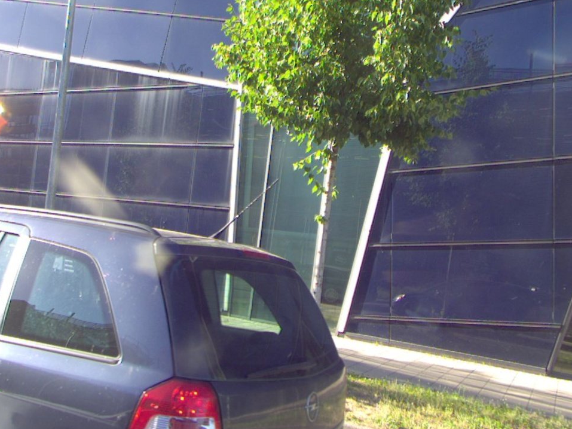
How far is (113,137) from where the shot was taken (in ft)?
48.5

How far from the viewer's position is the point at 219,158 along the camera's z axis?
13364 mm

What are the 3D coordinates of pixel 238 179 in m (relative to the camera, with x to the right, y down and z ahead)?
(-1.06, -0.74, 13.09)

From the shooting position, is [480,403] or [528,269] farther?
[528,269]

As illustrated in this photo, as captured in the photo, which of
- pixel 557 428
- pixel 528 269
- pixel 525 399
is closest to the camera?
pixel 557 428

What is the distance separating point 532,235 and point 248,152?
585 cm

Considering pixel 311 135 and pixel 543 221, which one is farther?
pixel 543 221

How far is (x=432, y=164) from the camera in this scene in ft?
37.3

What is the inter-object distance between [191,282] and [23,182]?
51.6 feet

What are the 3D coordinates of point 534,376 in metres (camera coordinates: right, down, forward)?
(4.07, 2.60, 10.11)

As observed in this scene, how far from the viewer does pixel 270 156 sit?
12.8 metres

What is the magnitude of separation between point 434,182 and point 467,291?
2.00m

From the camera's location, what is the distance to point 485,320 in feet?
35.1

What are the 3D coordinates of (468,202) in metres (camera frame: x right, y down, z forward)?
(3.23, -0.17, 11.03)

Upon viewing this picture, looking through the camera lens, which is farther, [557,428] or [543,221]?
[543,221]

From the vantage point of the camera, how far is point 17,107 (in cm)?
1644

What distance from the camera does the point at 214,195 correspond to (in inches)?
524

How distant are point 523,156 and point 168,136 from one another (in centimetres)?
769

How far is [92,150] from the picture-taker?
15131 millimetres

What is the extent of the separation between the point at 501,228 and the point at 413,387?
406cm

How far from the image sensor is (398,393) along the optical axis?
739cm

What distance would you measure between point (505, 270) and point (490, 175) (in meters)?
1.63

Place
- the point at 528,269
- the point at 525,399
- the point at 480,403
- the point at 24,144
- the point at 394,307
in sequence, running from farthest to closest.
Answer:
the point at 24,144
the point at 394,307
the point at 528,269
the point at 525,399
the point at 480,403
